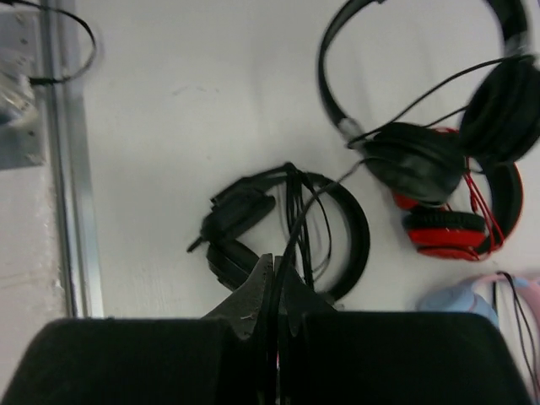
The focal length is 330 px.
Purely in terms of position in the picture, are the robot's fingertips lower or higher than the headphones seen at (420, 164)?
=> Lower
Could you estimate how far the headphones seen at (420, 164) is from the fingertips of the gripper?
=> Approximately 145 mm
